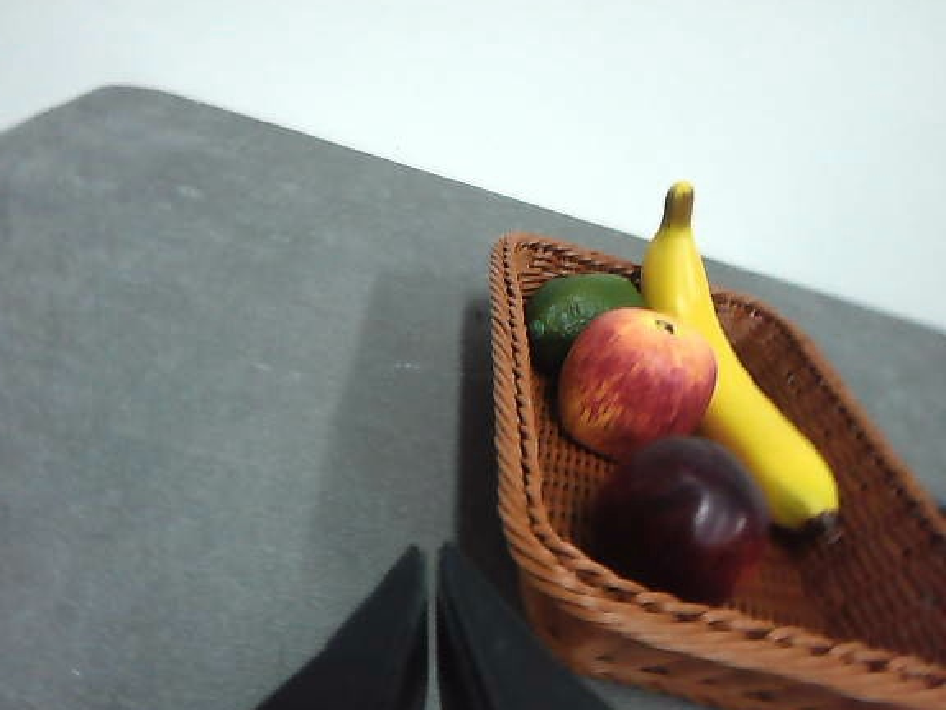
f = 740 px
1. Based on this photo, does the end effector appear right of the red-orange fruit at (634, 382)? Reply YES or NO.
NO
2. where is the red-orange fruit at (634, 382) relative to the yellow banana at (733, 395) in camera left/right, up/down, forward/back terms? Give it in millimetres.
61 mm left; 6 mm up; 45 mm back
3. Someone wants to drag the green fruit at (577, 309) to the yellow banana. Do they drag it right or left in the picture?
right
4. Is the dark purple plum located left or right of the gripper in the camera view?
right
